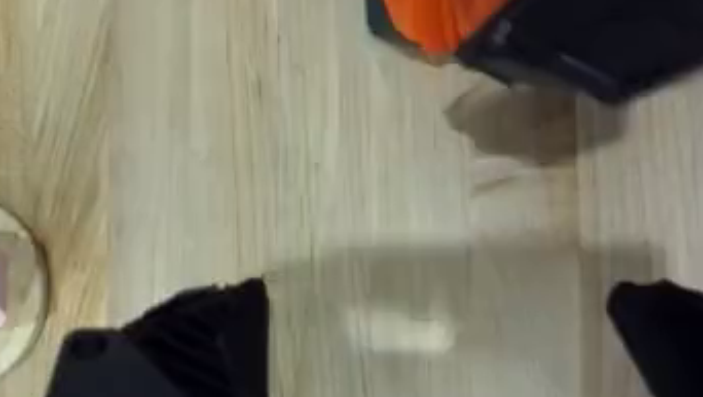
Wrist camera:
Operator: At what distance from the camera does the surface at (x=358, y=132) appear?
Robot: ~36.1 centimetres.
Operator: Estimate the camera's range to the surface at (x=11, y=354).
Robot: ~37.2 centimetres.
Operator: Which is further off, the surface at (x=648, y=297) or the surface at (x=451, y=309)?
Robot: The surface at (x=451, y=309).
Operator: Which is farther away in this picture, the surface at (x=68, y=33) or the surface at (x=521, y=266)?
Robot: The surface at (x=68, y=33).
Operator: What's the distance from my viewpoint to the surface at (x=440, y=159)?
Robot: ~35.3 centimetres.
Operator: Between the surface at (x=521, y=266) and the surface at (x=648, y=297), how far is it?
Robot: ~15.0 centimetres.
